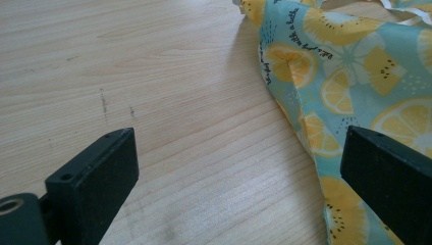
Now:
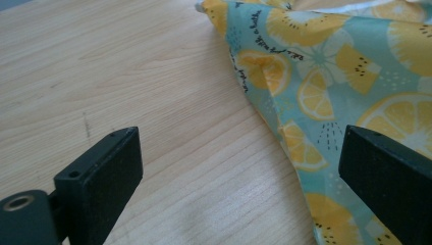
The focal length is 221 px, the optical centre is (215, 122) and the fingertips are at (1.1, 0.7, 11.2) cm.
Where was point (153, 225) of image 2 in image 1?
[168, 203]
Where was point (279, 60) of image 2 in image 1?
[307, 57]
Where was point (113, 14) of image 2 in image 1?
[135, 0]
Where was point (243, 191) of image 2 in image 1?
[258, 179]
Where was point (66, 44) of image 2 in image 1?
[85, 21]
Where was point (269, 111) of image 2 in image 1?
[291, 102]
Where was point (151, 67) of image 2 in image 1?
[171, 55]
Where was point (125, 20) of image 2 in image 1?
[147, 7]
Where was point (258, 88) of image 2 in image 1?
[282, 81]
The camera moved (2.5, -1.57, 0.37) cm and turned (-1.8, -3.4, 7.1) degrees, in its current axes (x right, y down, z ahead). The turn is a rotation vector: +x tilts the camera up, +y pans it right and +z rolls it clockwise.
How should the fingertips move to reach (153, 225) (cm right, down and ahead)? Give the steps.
In image 1: (168, 203)
Lens distortion: small
Without the rotation = (168, 203) rotated by (1.8, 3.4, -7.1) degrees = (192, 199)
Disparity in x = 192 - 153 = 39 px
Pixels from centre = 192 - 215 = -23 px
Depth = (focal length × move right - pixels from centre × move ahead) / disparity = (221 × 2.5 - (-23) × 0.37) / 39 = (552.5 - (-8.51)) / 39 = 561.01 / 39 = 14.4 cm
Right of the camera = (x - centre x) × depth / focal length = (153 - 215) × 14.4 / 221 = -4.0 cm
Down from the camera = (y - centre y) × depth / focal length = (225 - 122) × 14.4 / 221 = 6.7 cm
From the fingertips = (right, down, depth) - fingertips = (-4.0, 6.7, 14.4) - (1.1, 0.7, 11.2) = (-5.1, 6.0, 3.2) cm
Between the fingers? no
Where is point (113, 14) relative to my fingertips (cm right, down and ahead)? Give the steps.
In image 1: (135, 0)
Lens distortion: small
Without the rotation = (135, 0) rotated by (1.8, 3.4, -7.1) degrees = (134, 4)
Disparity in x = 134 - 113 = 21 px
Pixels from centre = 134 - 215 = -81 px
Depth = (focal length × move right - pixels from centre × move ahead) / disparity = (221 × 2.5 - (-81) × 0.37) / 21 = (552.5 - (-29.97)) / 21 = 582.47 / 21 = 27.7 cm
Right of the camera = (x - centre x) × depth / focal length = (113 - 215) × 27.7 / 221 = -12.8 cm
Down from the camera = (y - centre y) × depth / focal length = (14 - 122) × 27.7 / 221 = -13.5 cm
From the fingertips = (right, down, depth) - fingertips = (-12.8, -13.5, 27.7) - (1.1, 0.7, 11.2) = (-13.9, -14.2, 16.5) cm
Between the fingers? no
